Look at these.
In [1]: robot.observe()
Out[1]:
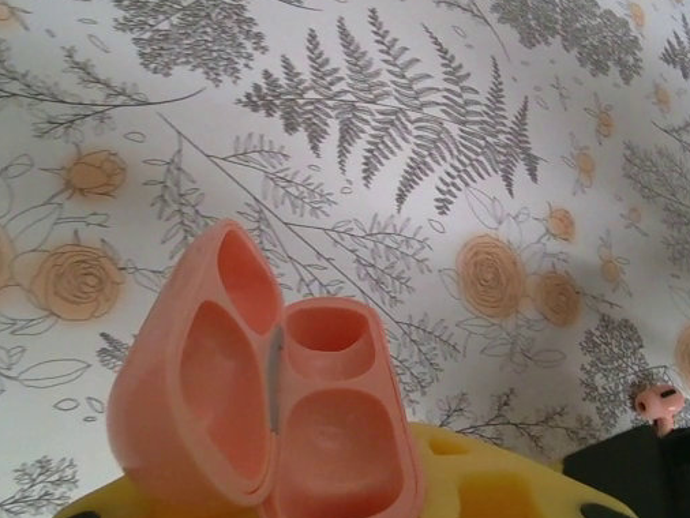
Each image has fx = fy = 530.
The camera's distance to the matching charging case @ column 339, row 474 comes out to 7.1 centimetres.
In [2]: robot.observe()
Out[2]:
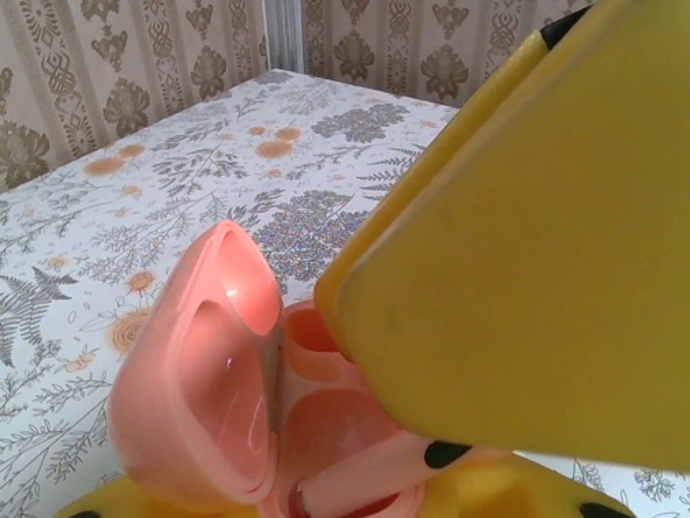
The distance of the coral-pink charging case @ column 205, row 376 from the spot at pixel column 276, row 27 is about 80.7 centimetres.
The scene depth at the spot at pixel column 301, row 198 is 50.4 centimetres.
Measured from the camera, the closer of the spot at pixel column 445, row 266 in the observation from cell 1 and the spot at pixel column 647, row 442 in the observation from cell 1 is the spot at pixel column 647, row 442 in the observation from cell 1.
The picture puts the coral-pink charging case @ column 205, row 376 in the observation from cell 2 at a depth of 6.8 centimetres.
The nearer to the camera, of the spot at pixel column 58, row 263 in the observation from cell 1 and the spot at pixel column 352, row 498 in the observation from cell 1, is the spot at pixel column 352, row 498 in the observation from cell 1.
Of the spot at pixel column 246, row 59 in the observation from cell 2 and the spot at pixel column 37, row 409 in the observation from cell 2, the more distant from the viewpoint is the spot at pixel column 246, row 59 in the observation from cell 2.
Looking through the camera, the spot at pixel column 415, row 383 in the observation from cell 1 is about 22.4 centimetres away.
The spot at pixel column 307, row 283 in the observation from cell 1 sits 21.3 centimetres from the camera.
